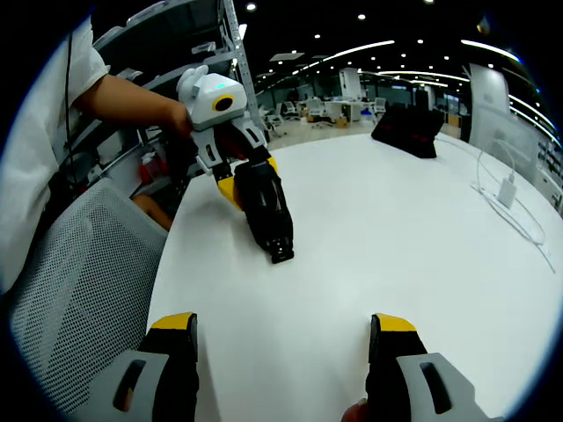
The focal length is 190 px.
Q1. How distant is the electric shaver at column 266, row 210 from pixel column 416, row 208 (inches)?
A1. approx. 8.1 inches

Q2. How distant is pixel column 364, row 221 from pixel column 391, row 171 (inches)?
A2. approx. 6.7 inches

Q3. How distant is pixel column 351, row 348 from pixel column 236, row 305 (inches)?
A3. approx. 4.2 inches

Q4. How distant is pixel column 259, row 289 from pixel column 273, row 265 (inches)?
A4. approx. 1.2 inches

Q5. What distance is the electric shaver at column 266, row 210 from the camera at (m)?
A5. approx. 0.181 metres

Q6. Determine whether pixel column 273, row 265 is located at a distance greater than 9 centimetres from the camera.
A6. yes

